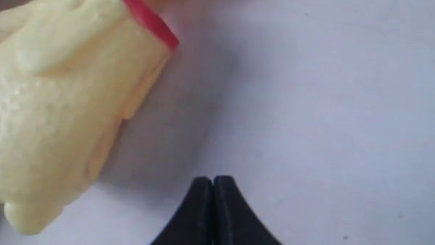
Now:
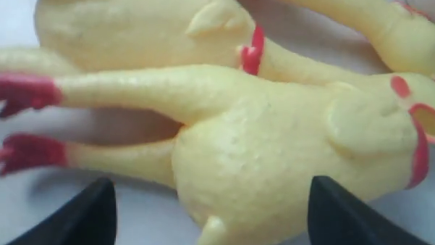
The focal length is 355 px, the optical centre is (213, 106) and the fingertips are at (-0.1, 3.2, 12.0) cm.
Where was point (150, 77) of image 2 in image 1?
out of view
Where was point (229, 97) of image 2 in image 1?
out of view
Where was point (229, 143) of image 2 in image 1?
out of view
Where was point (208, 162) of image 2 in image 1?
out of view
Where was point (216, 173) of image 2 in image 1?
out of view
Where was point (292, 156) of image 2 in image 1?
[8, 113]
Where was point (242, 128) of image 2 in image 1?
out of view
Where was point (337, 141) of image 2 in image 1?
[37, 70]
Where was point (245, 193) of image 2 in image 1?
out of view
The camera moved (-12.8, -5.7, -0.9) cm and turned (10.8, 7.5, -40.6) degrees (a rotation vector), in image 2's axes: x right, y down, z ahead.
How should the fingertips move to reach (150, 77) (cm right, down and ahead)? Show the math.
Match in image 1: out of view, so can't triangulate
Depth ≈ 16.7 cm
Right of the camera = (x - centre x) · depth / focal length = (150 - 213) · 16.7 / 355 = -3.0 cm
Down from the camera = (y - centre y) · depth / focal length = (77 - 106) · 16.7 / 355 = -1.4 cm
From the fingertips = (right, down, depth) - fingertips = (-3.0, -1.4, 16.7) - (-0.1, 3.2, 12.0) = (-2.9, -4.6, 4.7) cm
Would the fingertips close on that exact spot? no
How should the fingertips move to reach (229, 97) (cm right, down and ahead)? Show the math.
Match in image 1: out of view, so can't triangulate
Depth ≈ 16.1 cm
Right of the camera = (x - centre x) · depth / focal length = (229 - 213) · 16.1 / 355 = 0.7 cm
Down from the camera = (y - centre y) · depth / focal length = (97 - 106) · 16.1 / 355 = -0.4 cm
From the fingertips = (right, down, depth) - fingertips = (0.7, -0.4, 16.1) - (-0.1, 3.2, 12.0) = (0.8, -3.6, 4.1) cm
Would the fingertips close on that exact spot? no
